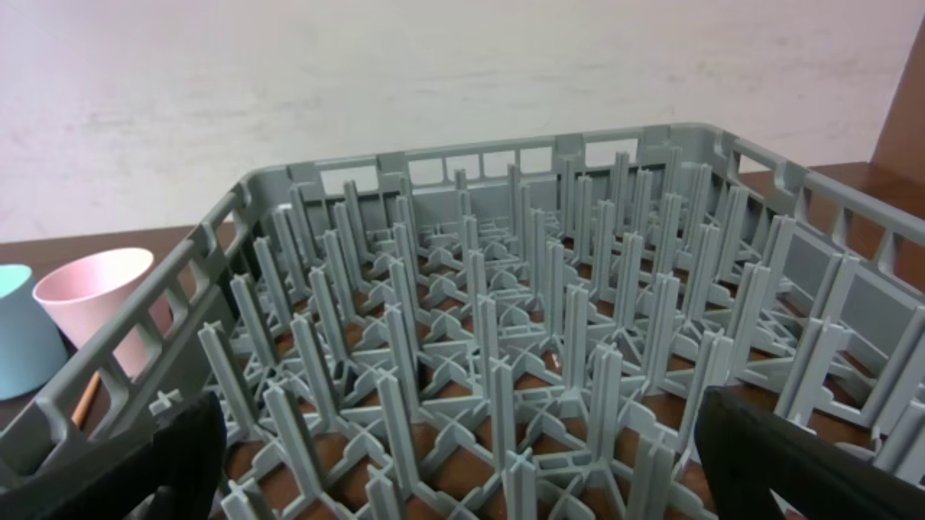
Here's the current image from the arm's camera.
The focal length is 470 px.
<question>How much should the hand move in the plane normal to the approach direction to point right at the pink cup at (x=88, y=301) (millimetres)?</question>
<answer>251 mm to the left; 86 mm down.</answer>
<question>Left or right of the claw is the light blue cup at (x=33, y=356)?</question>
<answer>Left.</answer>
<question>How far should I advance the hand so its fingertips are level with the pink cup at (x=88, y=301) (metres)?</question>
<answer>0.200 m.</answer>
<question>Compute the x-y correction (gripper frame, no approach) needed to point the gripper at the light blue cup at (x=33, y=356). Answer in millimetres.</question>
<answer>322 mm to the left; 143 mm down.</answer>
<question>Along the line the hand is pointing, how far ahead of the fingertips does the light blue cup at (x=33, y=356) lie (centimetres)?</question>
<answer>21.5 cm.</answer>
